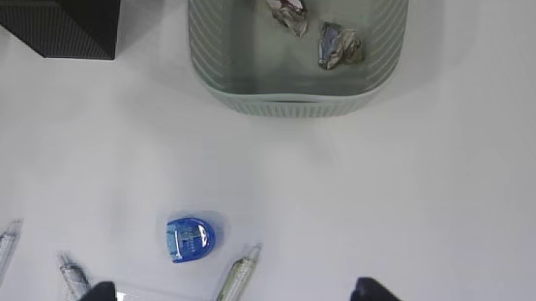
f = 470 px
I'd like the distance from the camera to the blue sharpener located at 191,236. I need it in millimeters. Approx. 397 mm
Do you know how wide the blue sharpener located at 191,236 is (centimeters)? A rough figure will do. Approx. 4 cm
